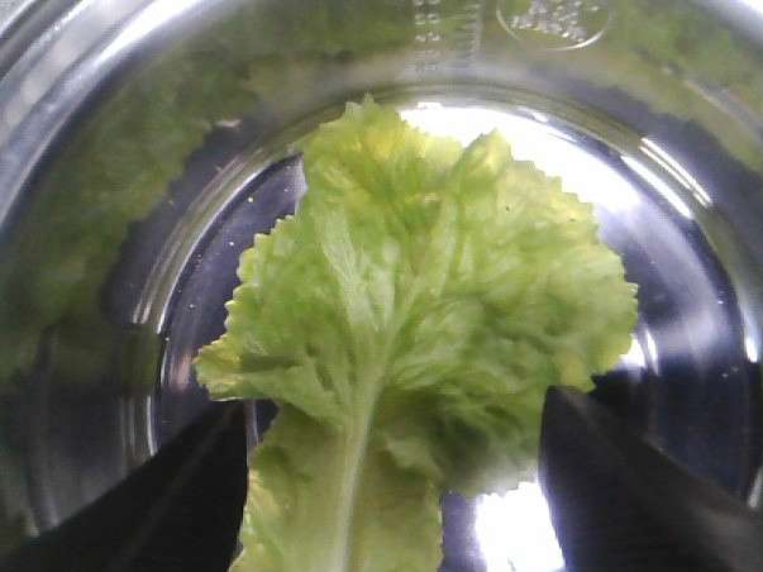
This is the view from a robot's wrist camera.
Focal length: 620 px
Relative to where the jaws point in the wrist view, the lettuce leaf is 2.1 cm up.
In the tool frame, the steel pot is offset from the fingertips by 8.0 cm to the right, 3.9 cm up and 3.2 cm forward.
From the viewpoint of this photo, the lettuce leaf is 13.1 cm away.
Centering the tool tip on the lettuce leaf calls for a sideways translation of 0.6 cm to the right.
